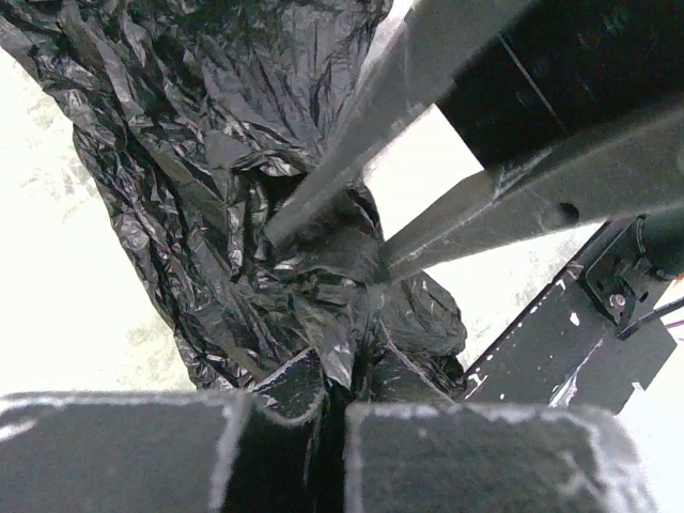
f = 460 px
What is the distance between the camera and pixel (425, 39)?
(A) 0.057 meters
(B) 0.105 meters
(B) 0.105 meters
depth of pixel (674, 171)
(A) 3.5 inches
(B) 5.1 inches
(A) 3.5 inches
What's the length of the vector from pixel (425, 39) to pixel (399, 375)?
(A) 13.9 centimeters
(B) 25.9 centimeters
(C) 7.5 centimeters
(C) 7.5 centimeters
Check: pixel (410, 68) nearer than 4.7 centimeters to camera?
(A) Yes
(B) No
(B) No
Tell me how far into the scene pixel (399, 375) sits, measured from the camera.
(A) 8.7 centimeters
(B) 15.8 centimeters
(A) 8.7 centimeters
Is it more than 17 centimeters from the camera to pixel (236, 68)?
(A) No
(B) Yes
(B) Yes
